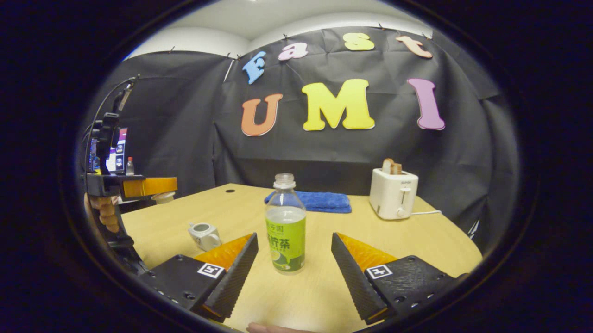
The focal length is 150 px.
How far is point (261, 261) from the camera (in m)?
0.236
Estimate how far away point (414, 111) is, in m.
0.431
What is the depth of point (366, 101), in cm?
54.9
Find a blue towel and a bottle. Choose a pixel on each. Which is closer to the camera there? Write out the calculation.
Blue towel: pixel (320, 201), depth ≈ 50.2 cm
Bottle: pixel (285, 207), depth ≈ 18.7 cm
Compare the depths: 18.7 < 50.2
Closer to the camera: bottle
